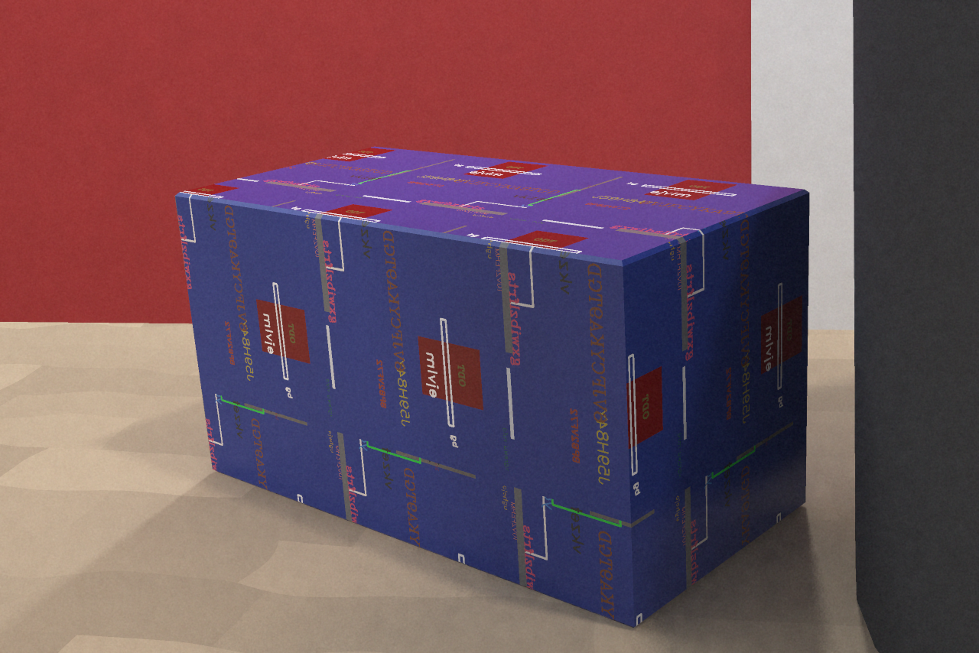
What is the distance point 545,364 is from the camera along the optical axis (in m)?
0.241

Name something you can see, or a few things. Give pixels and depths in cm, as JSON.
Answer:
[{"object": "box", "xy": [511, 360], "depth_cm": 24.7}]

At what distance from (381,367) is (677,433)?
0.214 ft

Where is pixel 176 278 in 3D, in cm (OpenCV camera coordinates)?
(-67.0, -10.2, 279.4)

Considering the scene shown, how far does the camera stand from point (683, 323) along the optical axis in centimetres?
24.0

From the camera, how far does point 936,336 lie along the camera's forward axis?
0.635 feet

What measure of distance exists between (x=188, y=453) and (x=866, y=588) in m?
0.180

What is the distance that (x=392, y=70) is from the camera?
2.598 m

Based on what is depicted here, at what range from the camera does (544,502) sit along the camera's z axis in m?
0.251

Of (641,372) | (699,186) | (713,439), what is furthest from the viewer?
(699,186)

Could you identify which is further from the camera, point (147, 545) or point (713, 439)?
point (147, 545)

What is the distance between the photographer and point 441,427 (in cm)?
26.5

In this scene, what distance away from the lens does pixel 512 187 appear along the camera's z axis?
0.943 ft

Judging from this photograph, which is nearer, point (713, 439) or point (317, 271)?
point (713, 439)

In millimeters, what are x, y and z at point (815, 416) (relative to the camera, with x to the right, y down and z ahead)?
(84, 23, 338)

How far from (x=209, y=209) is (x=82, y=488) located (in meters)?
0.080

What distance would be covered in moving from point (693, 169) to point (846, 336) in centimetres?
223.0

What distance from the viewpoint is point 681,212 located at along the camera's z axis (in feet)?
0.835
